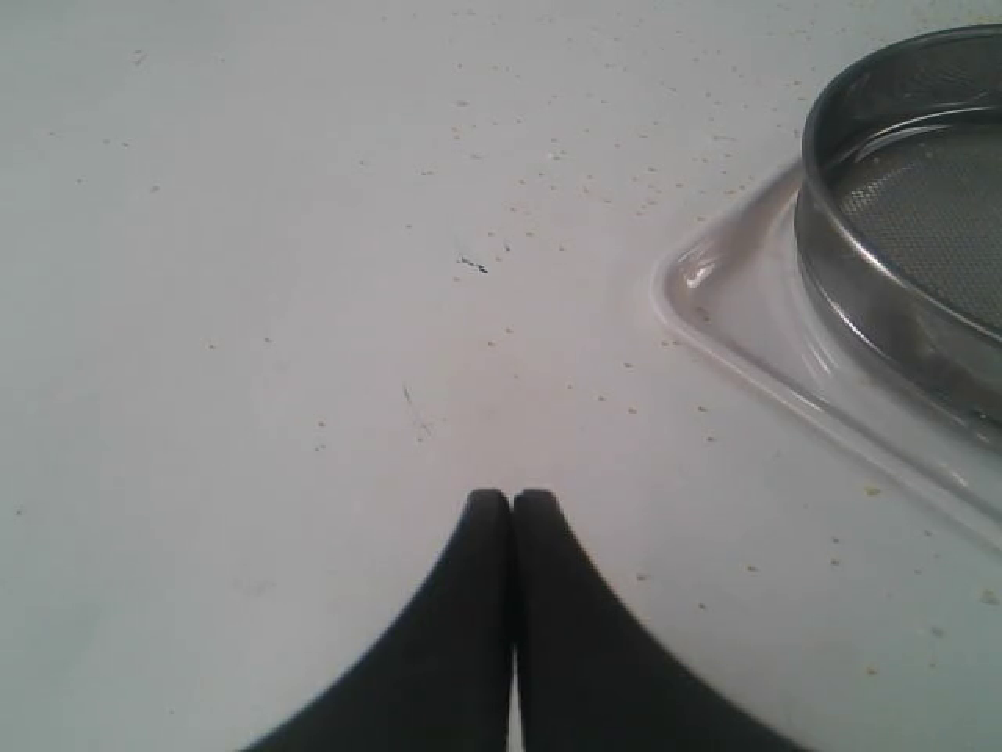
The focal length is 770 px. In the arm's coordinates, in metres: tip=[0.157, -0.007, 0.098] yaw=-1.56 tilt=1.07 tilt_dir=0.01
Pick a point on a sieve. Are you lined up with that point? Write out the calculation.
Sieve: pixel (899, 204)
Spot straight below the gripper: (497, 733)
Offset right in the picture ≈ 0.165 m
Offset up in the picture ≈ 0.199 m
Picture right, in the arm's axes = (cos(yaw), sin(yaw)) = (cos(-1.56), sin(-1.56)) = (0.011, -1.000)
Picture up, in the arm's axes = (-sin(yaw), cos(yaw)) = (1.000, 0.011)
Move = offset right * picture right + offset up * picture up = 0.165 * (0.011, -1.000) + 0.199 * (1.000, 0.011) = (0.201, -0.163) m
New position = tip + move = (0.157, -0.007) + (0.201, -0.163) = (0.358, -0.170) m
Length of the move = sqrt(0.201^2 + (-0.163)^2) = 0.259 m
Lined up (within 0.02 m)? 0.259 >= 0.02, so no
